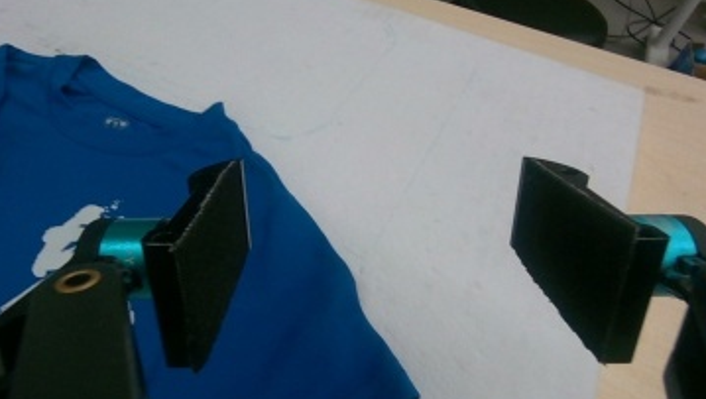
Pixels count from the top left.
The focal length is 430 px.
> Need to know the nearer one: the point at 535,254 or the point at 176,185.
point at 535,254
> hey which is further back, the point at 675,313 or the point at 695,315
point at 675,313
> Between the point at 132,61 and the point at 309,14, which is nearer the lens?
point at 132,61
> How far back from the lens is the point at 266,280? (Unit: centimetres) Round it. Leave out the unit.
21
> If you measured straight from the point at 132,61 to the point at 675,313 with a ruler, what would you get? (Unit: centimetres) Round it. Leave out the unit.
39
> Next, the distance between the point at 176,185 and the point at 309,14. (Unit: centimetres) Round it. Leave out the unit.
22
> Estimate how far the point at 535,254 lies from the point at 266,280 in the physical scene. (Unit: centimetres) Round it. Leave out the unit.
14
